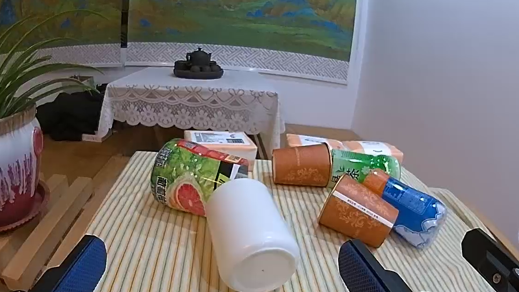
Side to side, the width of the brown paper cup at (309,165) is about 6cm.
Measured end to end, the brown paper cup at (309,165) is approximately 9cm.
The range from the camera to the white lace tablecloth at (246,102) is 111cm.
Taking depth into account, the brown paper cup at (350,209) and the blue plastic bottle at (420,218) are 10cm apart.
